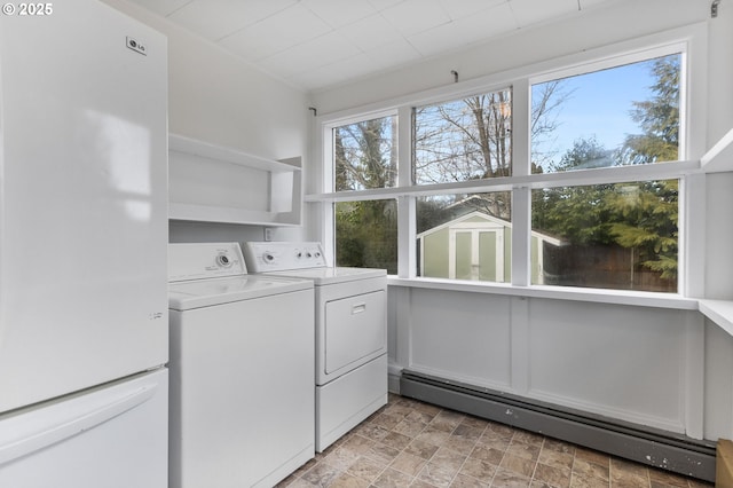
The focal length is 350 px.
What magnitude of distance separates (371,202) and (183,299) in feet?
6.09

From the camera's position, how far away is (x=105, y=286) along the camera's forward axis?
0.98 m

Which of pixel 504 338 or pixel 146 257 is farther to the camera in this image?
pixel 504 338

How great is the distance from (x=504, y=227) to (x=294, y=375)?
1577 millimetres

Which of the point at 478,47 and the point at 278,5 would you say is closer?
the point at 278,5

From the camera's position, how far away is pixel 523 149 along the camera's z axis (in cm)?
219

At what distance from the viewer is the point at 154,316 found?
1.10 metres

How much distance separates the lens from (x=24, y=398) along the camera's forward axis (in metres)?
0.83

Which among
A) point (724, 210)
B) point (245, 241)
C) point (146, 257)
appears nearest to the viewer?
point (146, 257)

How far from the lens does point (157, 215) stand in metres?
1.11

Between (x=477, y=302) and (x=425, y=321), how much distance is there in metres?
0.41

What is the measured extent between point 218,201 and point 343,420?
62.3 inches

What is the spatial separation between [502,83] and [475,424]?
215 cm

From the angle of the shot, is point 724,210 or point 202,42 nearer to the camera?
point 724,210

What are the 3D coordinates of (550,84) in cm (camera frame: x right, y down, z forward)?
(113, -98, 217)

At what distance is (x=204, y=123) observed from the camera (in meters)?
2.25

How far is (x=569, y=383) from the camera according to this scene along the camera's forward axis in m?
2.06

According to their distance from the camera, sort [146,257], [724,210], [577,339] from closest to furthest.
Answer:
[146,257] < [724,210] < [577,339]

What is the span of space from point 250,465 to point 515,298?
1.71 metres

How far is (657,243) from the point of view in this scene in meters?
1.88

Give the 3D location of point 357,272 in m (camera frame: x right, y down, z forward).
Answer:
(-0.06, 0.18, 2.27)

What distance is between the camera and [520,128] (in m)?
2.20

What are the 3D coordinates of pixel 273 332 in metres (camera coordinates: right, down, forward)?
(-0.42, 0.40, 1.58)
